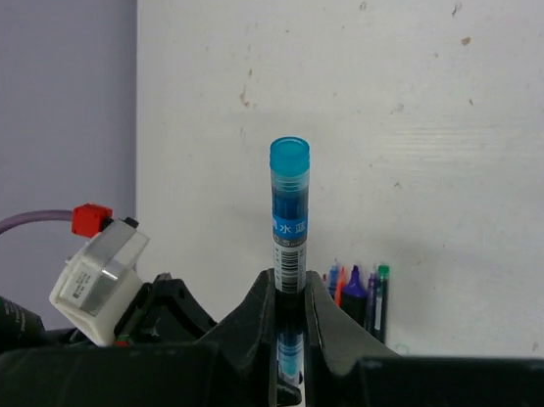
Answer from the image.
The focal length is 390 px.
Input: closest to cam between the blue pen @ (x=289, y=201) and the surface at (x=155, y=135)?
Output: The blue pen @ (x=289, y=201).
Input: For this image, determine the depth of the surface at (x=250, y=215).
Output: Roughly 48.6 centimeters.
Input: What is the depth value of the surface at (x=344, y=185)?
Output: Roughly 37.9 centimeters.
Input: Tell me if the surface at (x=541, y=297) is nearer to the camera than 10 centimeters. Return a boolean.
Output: False
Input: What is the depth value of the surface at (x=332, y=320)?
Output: Roughly 9.6 centimeters.
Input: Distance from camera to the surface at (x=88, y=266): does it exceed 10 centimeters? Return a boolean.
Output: True
